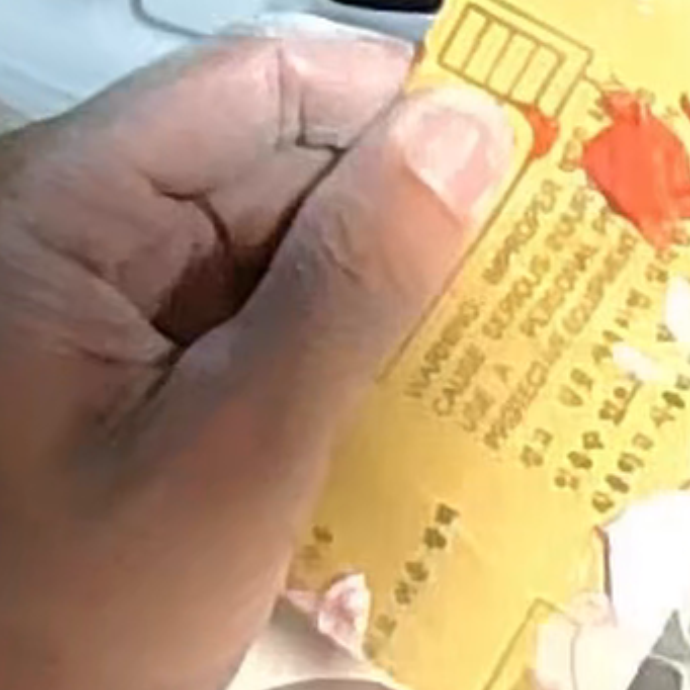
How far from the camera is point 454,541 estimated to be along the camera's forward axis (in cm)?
22.2

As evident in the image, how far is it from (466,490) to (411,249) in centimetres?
3.4

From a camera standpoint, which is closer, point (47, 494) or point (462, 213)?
point (47, 494)

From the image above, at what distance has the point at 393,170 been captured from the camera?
224mm

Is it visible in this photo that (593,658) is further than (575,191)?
No

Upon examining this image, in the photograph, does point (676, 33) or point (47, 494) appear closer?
point (47, 494)

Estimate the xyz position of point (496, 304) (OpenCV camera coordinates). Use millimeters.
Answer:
(21, -6, 230)

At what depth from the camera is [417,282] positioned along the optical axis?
220 millimetres

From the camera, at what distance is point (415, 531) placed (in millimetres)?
225

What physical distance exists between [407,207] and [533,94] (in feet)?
0.086

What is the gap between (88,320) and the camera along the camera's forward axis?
0.216 meters

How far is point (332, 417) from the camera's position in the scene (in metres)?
0.215

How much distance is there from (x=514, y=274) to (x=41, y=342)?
68mm

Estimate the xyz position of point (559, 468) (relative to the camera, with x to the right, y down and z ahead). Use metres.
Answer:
(0.029, 0.016, 0.220)

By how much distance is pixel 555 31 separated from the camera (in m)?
0.227

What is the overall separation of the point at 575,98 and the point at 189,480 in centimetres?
7.8

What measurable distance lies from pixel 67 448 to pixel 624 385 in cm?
7.5

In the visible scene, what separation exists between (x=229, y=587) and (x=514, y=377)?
0.049 m

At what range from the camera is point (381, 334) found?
0.216 meters

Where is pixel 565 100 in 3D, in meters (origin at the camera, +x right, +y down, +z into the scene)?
(0.032, -0.035, 0.230)

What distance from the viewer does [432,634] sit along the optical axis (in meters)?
0.221
